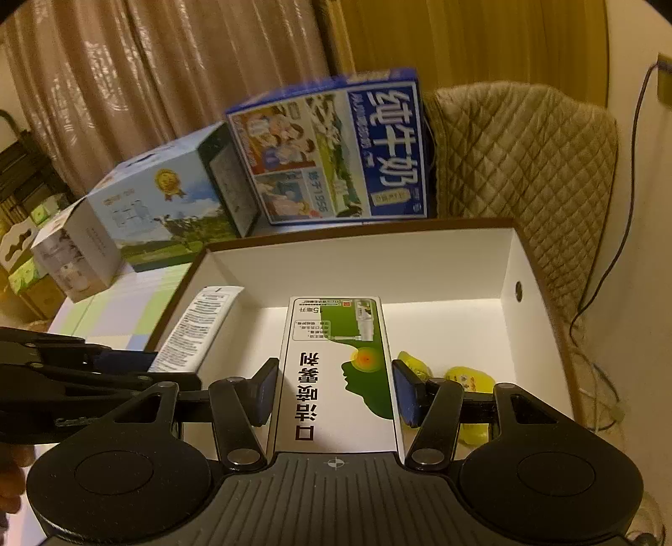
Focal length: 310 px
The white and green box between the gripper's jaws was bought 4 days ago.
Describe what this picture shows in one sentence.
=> A black gripper holds a white and green box with Chinese text over an open white box containing small yellow items, with large printed cartons, a curtain and a quilted chair back behind.
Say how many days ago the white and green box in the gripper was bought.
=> 4 days ago
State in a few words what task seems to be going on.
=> Moving a small box with a gripper
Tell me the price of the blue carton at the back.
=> The photo doesn't let me tell what it cost.
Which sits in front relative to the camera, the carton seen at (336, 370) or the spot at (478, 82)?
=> carton seen at (336, 370)
